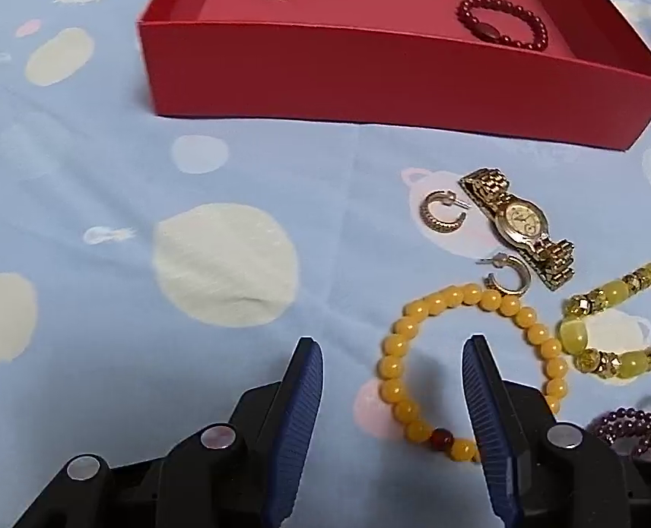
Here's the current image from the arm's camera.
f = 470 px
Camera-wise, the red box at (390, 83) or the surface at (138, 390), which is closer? the surface at (138, 390)
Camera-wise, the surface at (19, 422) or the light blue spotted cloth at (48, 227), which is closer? the surface at (19, 422)
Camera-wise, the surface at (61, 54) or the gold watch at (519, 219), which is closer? the gold watch at (519, 219)
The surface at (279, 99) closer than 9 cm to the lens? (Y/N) N
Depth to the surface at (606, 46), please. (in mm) 215 mm
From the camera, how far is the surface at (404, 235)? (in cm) 17.1 cm
